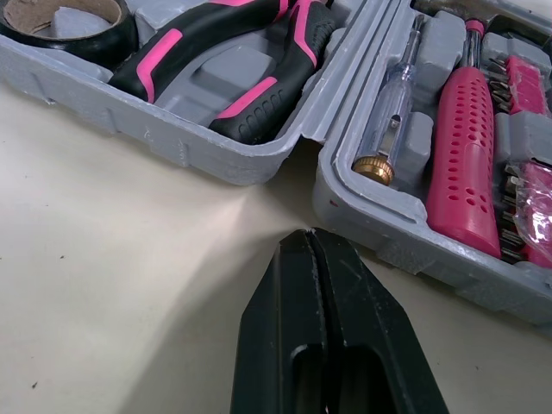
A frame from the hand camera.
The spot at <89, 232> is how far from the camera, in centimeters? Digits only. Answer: 8.9
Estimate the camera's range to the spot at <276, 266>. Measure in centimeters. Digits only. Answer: 7.6
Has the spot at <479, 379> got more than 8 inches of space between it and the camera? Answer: no
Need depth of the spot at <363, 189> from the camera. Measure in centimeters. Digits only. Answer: 8.8
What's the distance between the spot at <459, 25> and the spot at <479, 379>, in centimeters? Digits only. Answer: 16.7
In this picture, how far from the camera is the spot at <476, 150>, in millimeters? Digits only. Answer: 112
